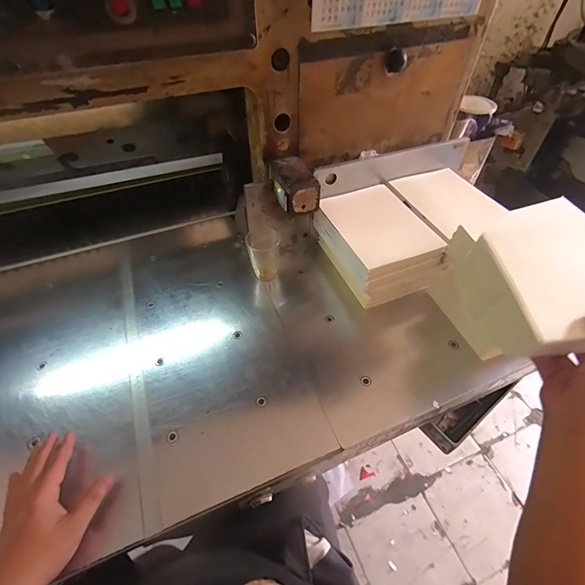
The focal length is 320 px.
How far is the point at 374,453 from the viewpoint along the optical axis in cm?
119.9

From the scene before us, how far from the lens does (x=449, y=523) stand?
1.053 metres

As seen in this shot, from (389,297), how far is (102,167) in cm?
60.4

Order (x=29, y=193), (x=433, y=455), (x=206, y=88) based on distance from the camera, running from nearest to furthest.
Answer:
(x=206, y=88), (x=29, y=193), (x=433, y=455)

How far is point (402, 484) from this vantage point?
111.8 cm

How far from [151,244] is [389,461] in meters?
1.077

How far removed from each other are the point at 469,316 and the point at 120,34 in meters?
0.635

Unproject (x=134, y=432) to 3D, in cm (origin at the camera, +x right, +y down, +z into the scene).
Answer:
(-23.5, 20.8, 48.2)

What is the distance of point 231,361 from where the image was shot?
564mm

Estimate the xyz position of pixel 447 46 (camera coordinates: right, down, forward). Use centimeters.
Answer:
(27.0, -43.0, 56.5)

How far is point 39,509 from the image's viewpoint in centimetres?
37.8

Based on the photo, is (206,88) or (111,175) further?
(111,175)

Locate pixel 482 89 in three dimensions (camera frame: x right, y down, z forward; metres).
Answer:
(1.115, -1.193, 1.899)

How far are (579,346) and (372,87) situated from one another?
51.2 cm

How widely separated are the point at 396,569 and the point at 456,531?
9.21 inches

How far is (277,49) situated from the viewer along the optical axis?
1.577 ft

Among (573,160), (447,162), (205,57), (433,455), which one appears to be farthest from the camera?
(573,160)

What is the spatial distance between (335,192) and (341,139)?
99mm

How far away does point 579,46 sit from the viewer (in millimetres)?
1317

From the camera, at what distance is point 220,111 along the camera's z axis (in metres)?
0.591

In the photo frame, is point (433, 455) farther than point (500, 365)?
Yes

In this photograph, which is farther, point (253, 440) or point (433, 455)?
point (433, 455)

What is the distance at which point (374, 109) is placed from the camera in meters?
0.608
